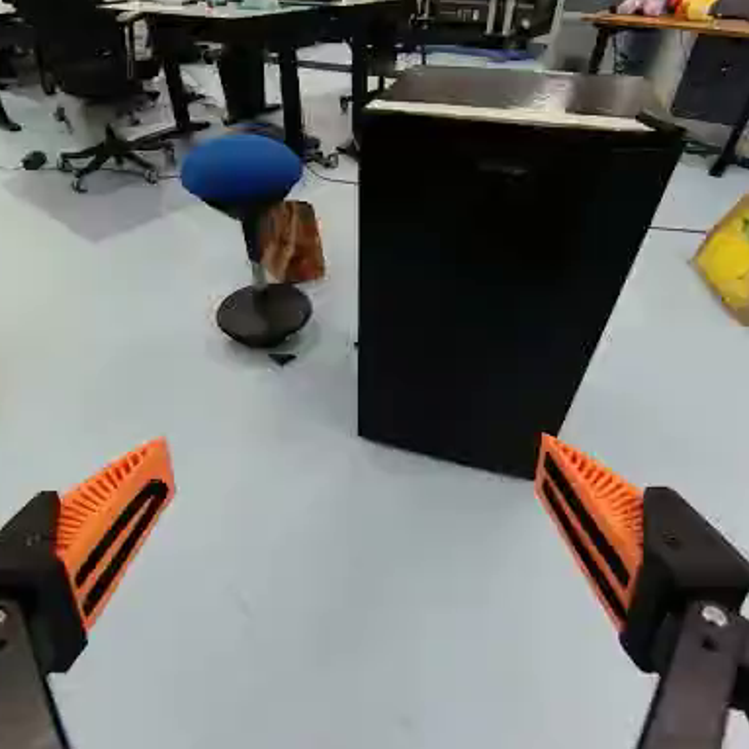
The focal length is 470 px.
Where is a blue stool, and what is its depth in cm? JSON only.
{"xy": [241, 175], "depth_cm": 111.5}
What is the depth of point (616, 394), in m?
1.297
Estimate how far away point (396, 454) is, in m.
1.164
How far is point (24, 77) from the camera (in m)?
4.840
